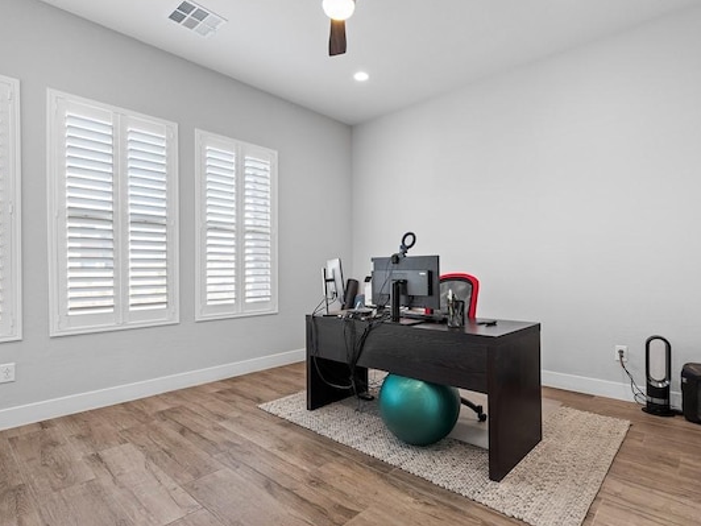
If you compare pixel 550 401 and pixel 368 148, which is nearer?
pixel 550 401

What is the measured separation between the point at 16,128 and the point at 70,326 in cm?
149

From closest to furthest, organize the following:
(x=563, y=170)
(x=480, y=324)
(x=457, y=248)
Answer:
1. (x=480, y=324)
2. (x=563, y=170)
3. (x=457, y=248)

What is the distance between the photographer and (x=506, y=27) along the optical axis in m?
3.26

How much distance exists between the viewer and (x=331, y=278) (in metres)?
3.36

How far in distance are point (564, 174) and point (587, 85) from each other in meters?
0.80

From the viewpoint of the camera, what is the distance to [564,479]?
6.63 ft

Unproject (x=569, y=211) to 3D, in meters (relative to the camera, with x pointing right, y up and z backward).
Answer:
(2.04, 0.47, -3.57)

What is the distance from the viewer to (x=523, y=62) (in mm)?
3826

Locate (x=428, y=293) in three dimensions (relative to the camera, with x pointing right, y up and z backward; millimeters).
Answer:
(520, -201, -2567)

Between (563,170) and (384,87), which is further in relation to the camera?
(384,87)

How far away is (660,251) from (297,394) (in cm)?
328

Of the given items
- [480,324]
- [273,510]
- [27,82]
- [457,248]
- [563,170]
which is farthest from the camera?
[457,248]

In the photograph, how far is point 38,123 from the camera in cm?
306

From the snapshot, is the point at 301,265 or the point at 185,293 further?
the point at 301,265

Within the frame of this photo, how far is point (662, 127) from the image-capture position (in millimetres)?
3085

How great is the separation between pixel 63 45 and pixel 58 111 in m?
0.53

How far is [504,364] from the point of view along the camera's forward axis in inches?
81.1

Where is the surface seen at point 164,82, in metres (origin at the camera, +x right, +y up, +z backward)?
(-1.73, 1.68, -3.77)

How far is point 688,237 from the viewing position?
9.71 feet

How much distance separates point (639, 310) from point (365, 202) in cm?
337

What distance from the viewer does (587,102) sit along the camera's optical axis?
3.48m

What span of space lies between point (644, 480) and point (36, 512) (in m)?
3.04
